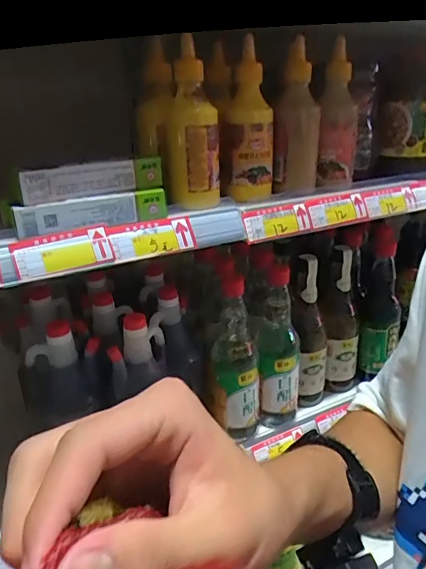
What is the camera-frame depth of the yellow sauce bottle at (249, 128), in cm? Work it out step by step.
Edge pixels: (250, 33), (249, 202)
Real span across the view: about 19.6 cm
Span in the image = sqrt((250 - 249)^2 + (202 - 33)^2) = 169 px
Focal length: about 450 px
Distance from the camera = focal length * real span / span in the image = 450 * 19.6 / 169 = 52.2 cm
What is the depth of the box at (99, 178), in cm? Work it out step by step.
Edge pixels: (19, 189), (161, 171)
Real span across the view: about 14.4 cm
Span in the image = sqrt((161 - 19)^2 + (189 - 171)^2) = 143 px
Distance from the camera = focal length * real span / span in the image = 450 * 14.4 / 143 = 45.3 cm
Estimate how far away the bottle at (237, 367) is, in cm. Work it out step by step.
Edge pixels: (233, 275), (237, 439)
Real span across the view: about 22.7 cm
Span in the image = sqrt((237 - 233)^2 + (439 - 275)^2) = 164 px
Distance from the camera = focal length * real span / span in the image = 450 * 22.7 / 164 = 62.3 cm
